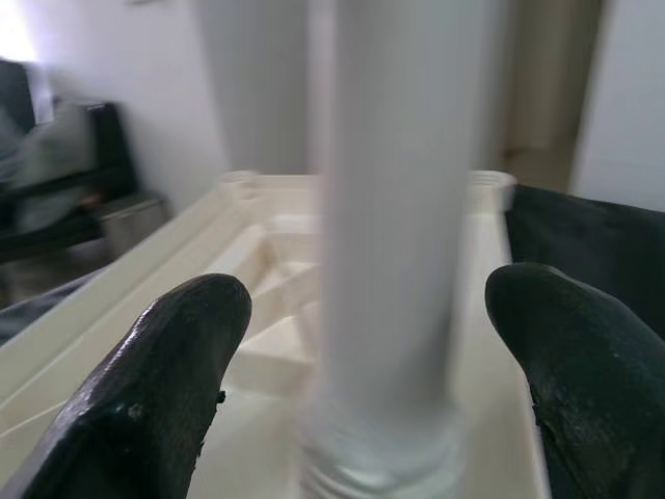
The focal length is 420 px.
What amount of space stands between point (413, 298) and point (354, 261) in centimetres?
1.5

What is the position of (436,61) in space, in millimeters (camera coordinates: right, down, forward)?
(18, -32, 74)

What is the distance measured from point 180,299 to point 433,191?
0.053 m

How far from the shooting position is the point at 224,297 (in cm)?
8.9

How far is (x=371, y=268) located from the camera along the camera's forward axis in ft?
0.288

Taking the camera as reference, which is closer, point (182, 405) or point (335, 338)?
point (182, 405)

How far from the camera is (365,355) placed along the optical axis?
0.091 metres

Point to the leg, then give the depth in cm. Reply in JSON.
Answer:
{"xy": [390, 259], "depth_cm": 8.7}

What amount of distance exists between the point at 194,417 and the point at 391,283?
45 millimetres

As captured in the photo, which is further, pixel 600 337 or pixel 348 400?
pixel 348 400

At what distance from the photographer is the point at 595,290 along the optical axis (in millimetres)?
81

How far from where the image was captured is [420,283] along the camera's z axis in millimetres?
88

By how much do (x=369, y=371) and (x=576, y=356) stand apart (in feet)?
0.133

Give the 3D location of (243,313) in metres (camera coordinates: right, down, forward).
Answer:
(-0.020, 0.016, 0.094)

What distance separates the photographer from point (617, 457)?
60 mm

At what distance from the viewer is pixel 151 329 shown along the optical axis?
0.228 feet

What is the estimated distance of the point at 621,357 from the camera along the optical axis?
64 mm
